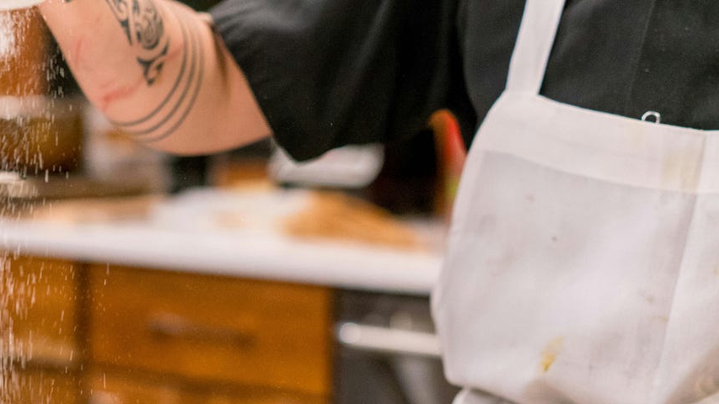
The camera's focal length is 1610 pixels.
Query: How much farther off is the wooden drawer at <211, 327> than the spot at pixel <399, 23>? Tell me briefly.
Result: About 3.0 ft.
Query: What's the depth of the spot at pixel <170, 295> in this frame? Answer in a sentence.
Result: Its depth is about 8.7 ft.
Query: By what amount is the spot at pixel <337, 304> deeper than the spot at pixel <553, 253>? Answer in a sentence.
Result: The gap is 2.9 ft.
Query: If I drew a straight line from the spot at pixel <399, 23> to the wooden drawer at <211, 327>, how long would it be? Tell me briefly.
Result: Roughly 3.3 ft in a straight line.
